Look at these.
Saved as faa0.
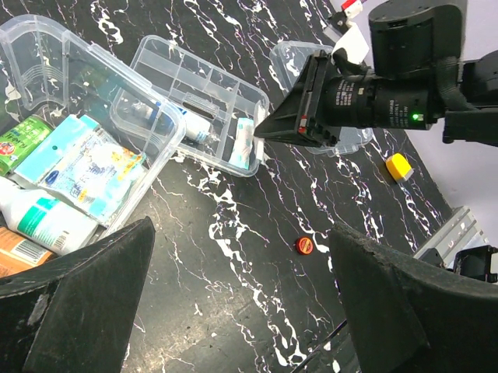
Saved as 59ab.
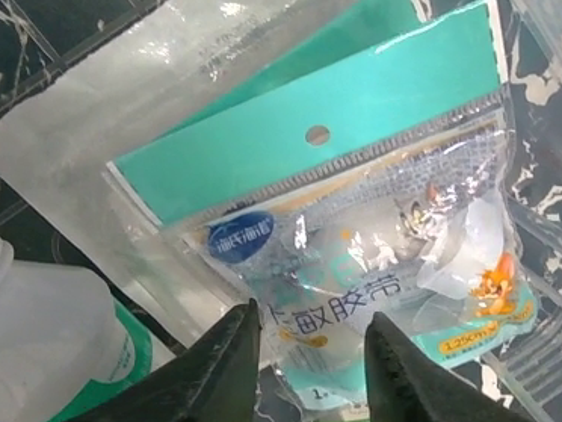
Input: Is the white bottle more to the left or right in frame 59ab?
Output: left
